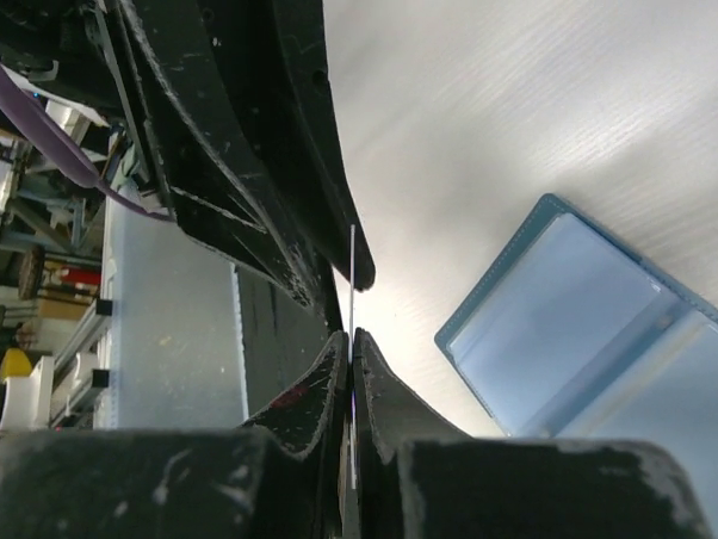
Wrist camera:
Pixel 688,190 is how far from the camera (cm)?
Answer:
19 cm.
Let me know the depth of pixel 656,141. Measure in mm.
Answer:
203 mm.
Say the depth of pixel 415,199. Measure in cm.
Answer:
31 cm.
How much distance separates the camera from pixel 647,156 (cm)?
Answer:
21 cm.
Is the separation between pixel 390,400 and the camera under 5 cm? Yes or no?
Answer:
No.
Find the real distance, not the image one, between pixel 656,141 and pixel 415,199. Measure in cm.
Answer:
14 cm.
